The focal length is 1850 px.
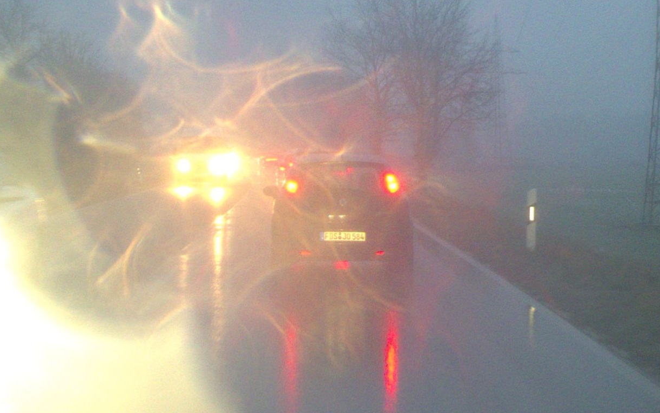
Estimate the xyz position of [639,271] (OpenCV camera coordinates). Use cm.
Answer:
(340, 70, 2031)

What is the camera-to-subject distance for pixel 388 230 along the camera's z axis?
2048cm

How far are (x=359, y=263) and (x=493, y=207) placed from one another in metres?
4.83

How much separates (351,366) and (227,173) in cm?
5710

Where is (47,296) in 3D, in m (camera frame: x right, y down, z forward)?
(-2.58, 0.82, 16.97)

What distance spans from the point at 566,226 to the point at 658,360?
11363mm

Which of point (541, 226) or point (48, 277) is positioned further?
point (541, 226)

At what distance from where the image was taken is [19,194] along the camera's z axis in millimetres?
17034

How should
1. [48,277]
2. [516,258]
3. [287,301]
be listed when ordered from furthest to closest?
[516,258]
[287,301]
[48,277]

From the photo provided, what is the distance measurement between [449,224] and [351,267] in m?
1.18

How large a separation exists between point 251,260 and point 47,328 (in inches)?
161

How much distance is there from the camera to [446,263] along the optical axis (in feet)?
66.9

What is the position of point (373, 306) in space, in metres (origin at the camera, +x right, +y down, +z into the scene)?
(0.48, 1.10, 20.46)

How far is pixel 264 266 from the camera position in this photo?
2062 cm

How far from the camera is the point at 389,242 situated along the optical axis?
2052 cm

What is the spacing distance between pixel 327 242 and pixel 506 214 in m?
5.02

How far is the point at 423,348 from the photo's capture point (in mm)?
20434

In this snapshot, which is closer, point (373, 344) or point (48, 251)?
point (48, 251)

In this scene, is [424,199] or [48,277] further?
[424,199]

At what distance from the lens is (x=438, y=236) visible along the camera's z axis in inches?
807

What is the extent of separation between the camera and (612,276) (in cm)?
2047

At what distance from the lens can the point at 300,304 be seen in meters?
20.4

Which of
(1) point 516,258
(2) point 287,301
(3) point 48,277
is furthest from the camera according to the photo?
(1) point 516,258
